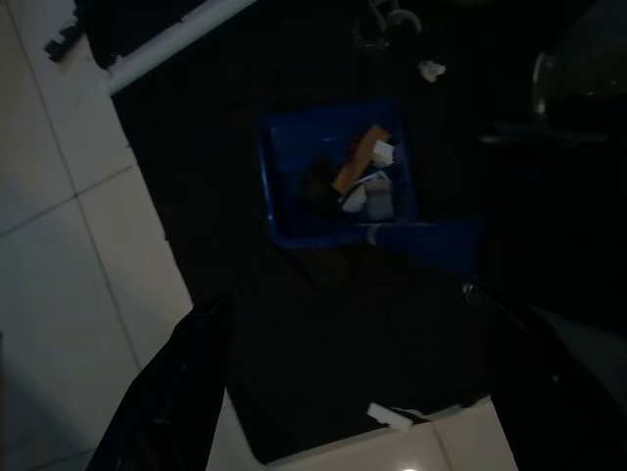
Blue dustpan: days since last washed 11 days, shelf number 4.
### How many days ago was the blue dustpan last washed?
It was last washed 11 days ago.

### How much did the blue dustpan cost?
Can't tell from the photo.

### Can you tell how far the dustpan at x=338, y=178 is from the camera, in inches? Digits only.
28.3

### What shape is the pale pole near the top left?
It is long, straight and narrow.

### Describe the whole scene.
A dimly lit view looks down at a dark mat or cloth lying on a pale tiled floor. A blue dustpan holding a few small bits of debris rests on it, with a white pole near the top left and some white scraps lying around. Dark gripper fingers show at the lower left and right.

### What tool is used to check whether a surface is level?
A spirit level.

